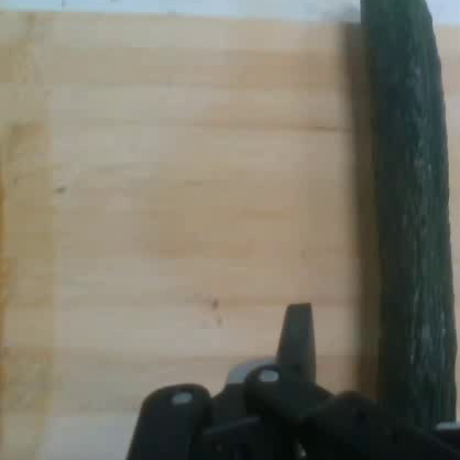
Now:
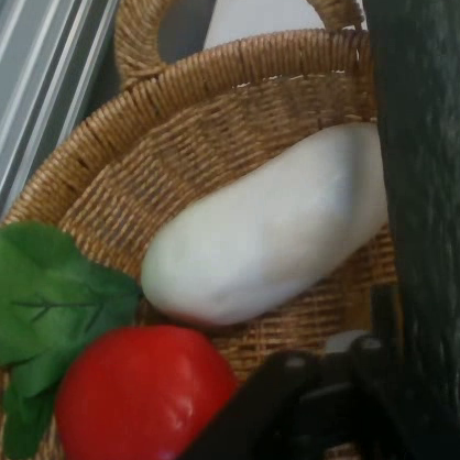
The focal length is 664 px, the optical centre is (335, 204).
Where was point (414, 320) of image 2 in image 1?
moved
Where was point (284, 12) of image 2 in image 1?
out of view
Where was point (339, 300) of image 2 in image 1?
out of view
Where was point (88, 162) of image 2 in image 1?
out of view
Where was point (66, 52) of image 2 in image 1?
out of view
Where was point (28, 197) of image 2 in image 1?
out of view
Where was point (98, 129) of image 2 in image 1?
out of view
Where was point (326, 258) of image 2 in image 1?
out of view
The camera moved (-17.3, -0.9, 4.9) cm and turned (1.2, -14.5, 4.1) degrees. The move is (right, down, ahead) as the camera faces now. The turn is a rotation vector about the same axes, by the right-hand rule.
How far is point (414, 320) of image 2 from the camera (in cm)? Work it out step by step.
Match in image 1: it moved, so can't triangulate
Estimated depth ≈ 15.5 cm
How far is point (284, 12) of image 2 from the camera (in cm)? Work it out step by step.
Match in image 1: out of view, so can't triangulate
Estimated depth ≈ 38.4 cm
